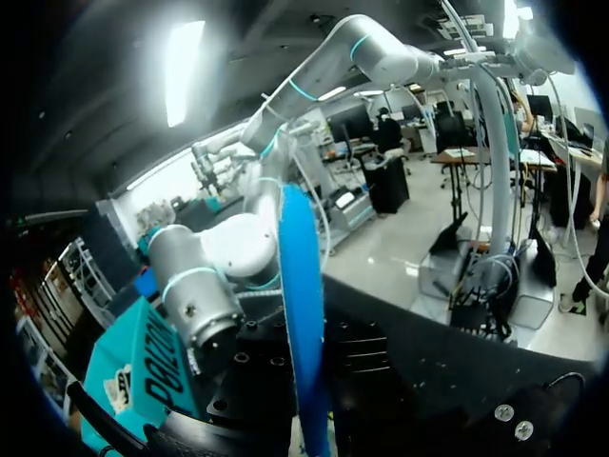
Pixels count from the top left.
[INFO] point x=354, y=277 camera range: 152 centimetres.
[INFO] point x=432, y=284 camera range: 90 centimetres.
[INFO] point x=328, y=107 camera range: 654 centimetres.
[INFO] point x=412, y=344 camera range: 24 centimetres.
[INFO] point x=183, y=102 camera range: 196 centimetres.
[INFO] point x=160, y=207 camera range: 469 centimetres.
